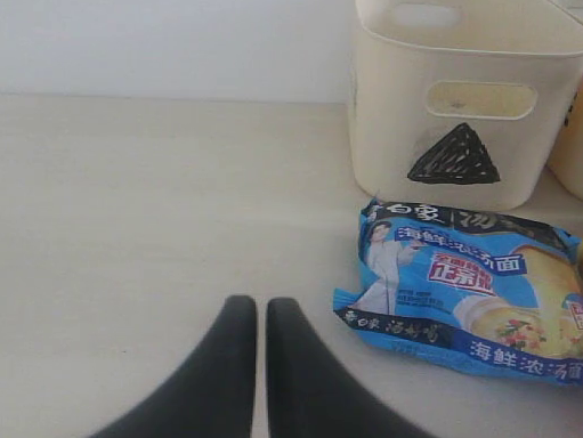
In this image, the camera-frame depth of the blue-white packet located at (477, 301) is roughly 0.328 m.
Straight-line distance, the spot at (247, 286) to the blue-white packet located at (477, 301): 0.160 m.
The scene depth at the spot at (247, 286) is 0.409 m.
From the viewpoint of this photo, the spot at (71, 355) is 0.349 m away.
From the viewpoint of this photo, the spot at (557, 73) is 0.417 m away.
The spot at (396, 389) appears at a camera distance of 0.343 m.
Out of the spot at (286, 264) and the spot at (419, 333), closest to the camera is the spot at (419, 333).
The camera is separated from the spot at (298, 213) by 0.488 m.
